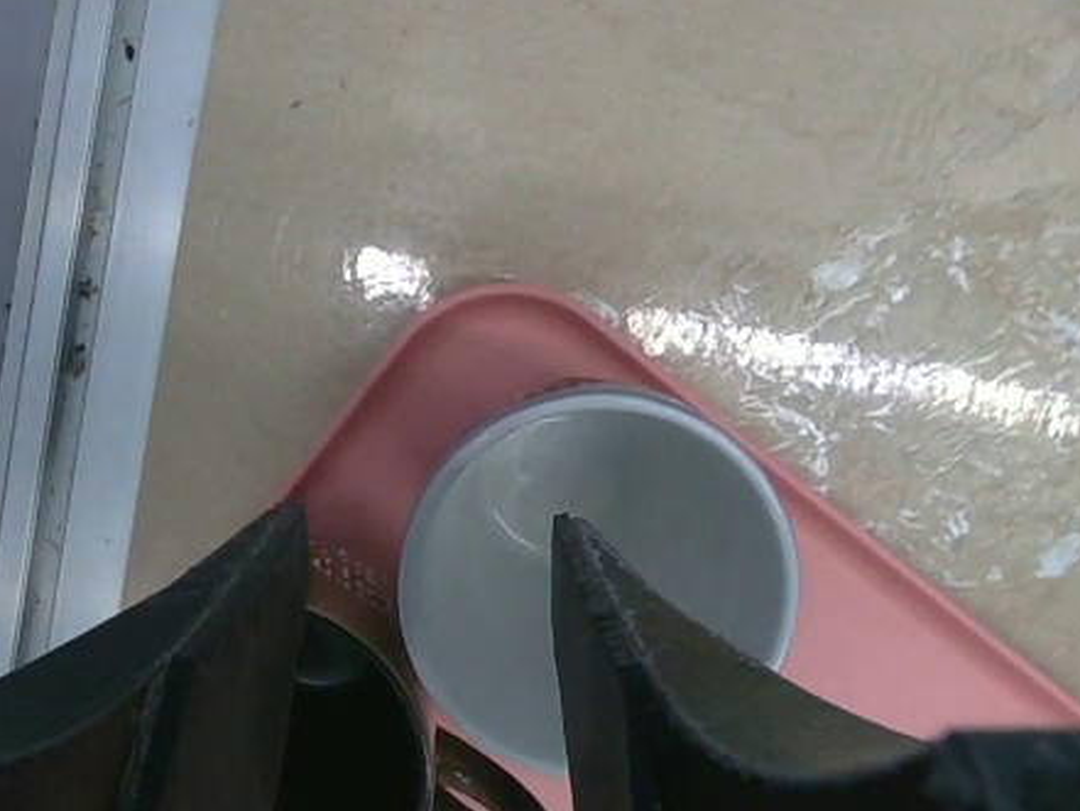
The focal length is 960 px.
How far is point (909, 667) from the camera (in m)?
0.254
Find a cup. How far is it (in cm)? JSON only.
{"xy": [483, 675], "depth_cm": 16.9}
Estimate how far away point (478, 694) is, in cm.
16.8
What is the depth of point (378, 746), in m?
0.179
